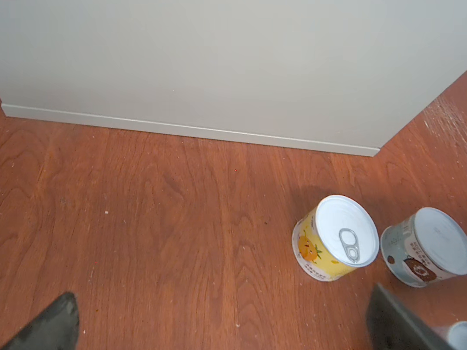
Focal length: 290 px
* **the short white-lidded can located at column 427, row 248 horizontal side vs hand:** Right.
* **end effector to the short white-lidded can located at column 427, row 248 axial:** 7.2 in.
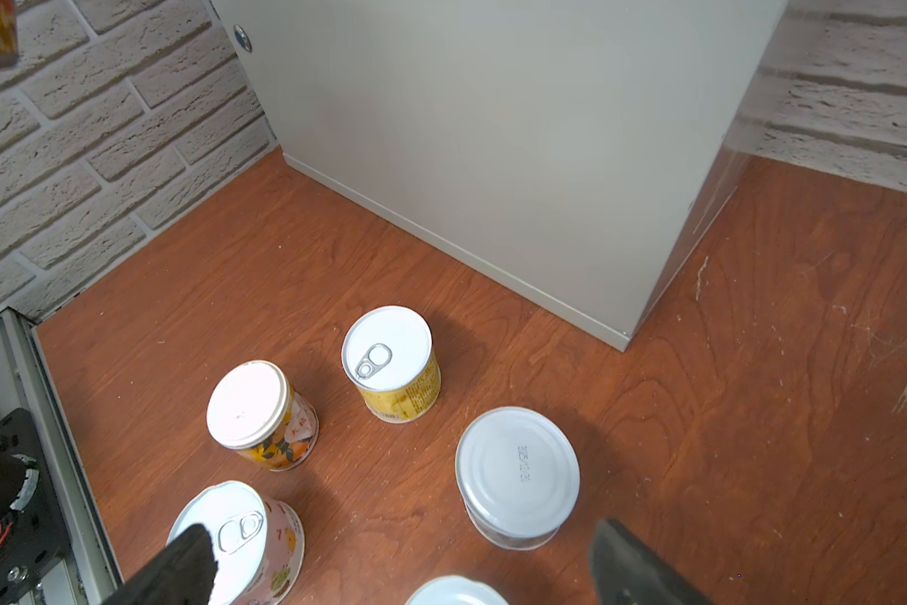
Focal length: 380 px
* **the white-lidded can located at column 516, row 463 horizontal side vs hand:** Right.
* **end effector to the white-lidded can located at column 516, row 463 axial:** 4.6 in.
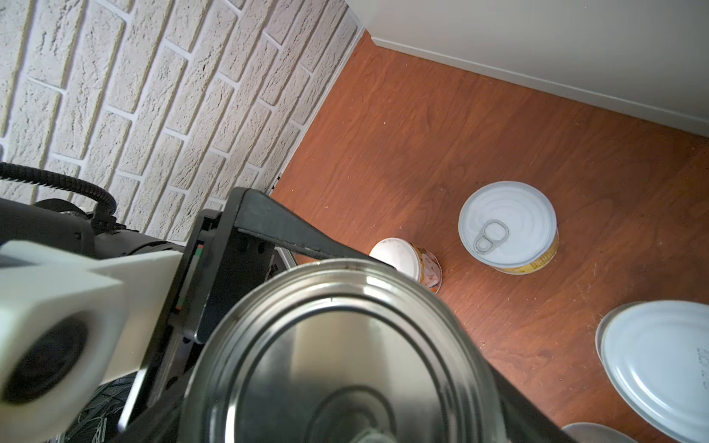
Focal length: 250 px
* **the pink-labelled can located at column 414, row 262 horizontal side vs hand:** Right.
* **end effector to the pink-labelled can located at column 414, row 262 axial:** 5.9 in.
